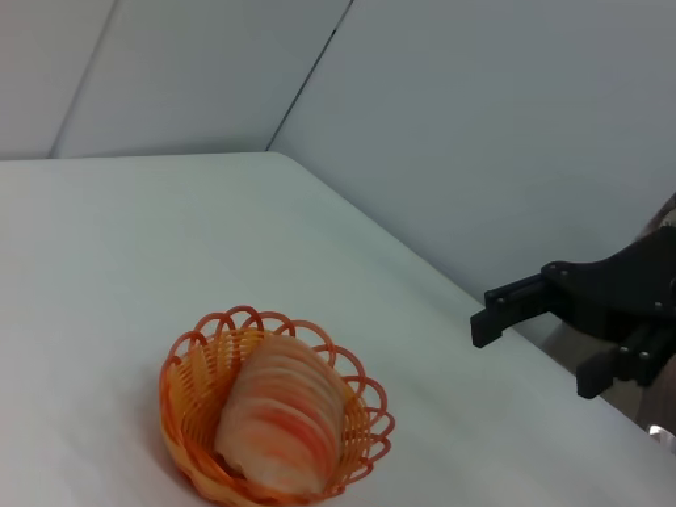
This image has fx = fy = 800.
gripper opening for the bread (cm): 7.1
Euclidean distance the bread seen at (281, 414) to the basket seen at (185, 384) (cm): 6.0
